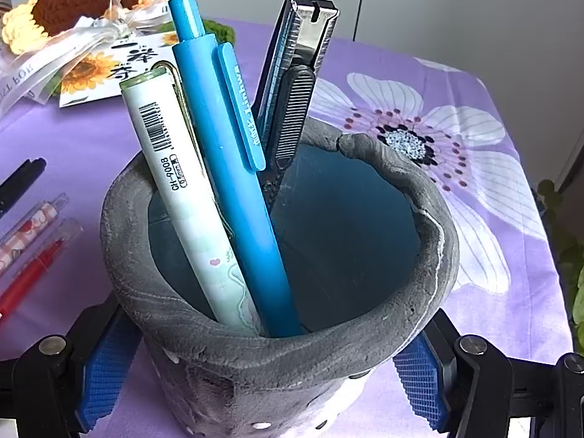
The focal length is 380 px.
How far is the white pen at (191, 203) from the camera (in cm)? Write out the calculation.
Physical size ≈ 1.0 cm
Edges: (168, 212), (213, 196)
Apparent size = √((213 - 168)² + (212 - 196)²) = 48 px
Depth = focal length × physical size / apparent size = 380 × 1.0 / 48 = 7.9 cm
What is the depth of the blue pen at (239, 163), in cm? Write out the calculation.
Physical size ≈ 1.2 cm
Edges: (209, 172), (263, 157)
Apparent size = √((263 - 209)² + (172 - 157)²) = 56 px
Depth = focal length × physical size / apparent size = 380 × 1.2 / 56 = 8.1 cm
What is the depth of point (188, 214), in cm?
8.0
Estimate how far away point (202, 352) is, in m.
0.06
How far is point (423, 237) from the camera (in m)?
0.07
